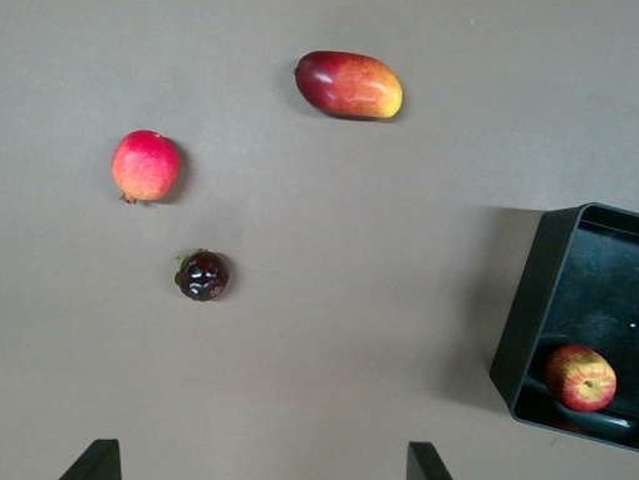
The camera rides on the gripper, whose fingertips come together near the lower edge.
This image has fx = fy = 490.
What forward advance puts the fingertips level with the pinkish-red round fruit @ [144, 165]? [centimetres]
38.4 cm
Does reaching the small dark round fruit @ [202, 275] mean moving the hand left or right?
left
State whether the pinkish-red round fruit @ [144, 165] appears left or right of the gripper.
left
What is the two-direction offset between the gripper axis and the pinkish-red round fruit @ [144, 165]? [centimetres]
left 15.4 cm; up 15.9 cm
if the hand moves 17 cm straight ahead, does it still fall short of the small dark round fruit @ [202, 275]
yes
